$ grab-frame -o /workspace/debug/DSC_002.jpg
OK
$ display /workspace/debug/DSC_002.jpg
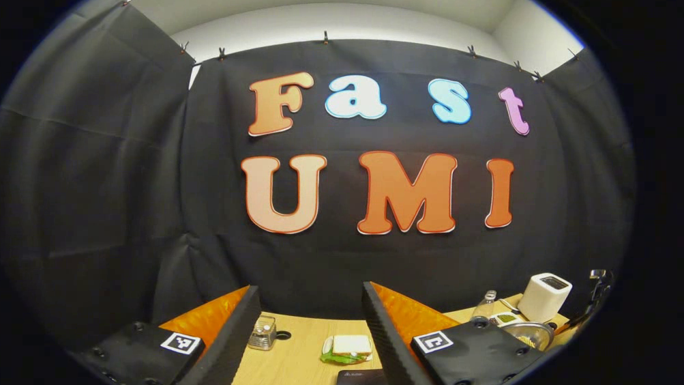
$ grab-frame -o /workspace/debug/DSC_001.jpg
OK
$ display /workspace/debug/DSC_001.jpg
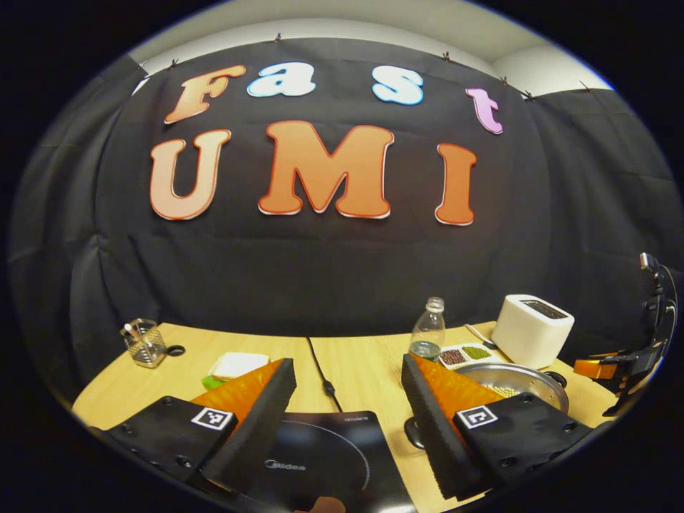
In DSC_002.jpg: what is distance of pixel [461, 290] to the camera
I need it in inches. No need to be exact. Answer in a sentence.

The distance between the camera and pixel [461, 290] comes out to 28 inches.

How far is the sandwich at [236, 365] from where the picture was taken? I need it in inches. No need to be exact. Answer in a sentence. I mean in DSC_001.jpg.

The sandwich at [236, 365] has a depth from the camera of 15 inches.

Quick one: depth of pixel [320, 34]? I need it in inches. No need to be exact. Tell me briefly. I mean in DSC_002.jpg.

The depth of pixel [320, 34] is 34 inches.

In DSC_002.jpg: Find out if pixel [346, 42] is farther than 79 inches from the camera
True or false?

false

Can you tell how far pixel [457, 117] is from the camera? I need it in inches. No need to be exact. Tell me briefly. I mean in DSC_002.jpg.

Along the camera's viewing axis, pixel [457, 117] is 29 inches out.

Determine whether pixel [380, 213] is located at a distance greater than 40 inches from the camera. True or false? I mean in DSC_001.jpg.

false

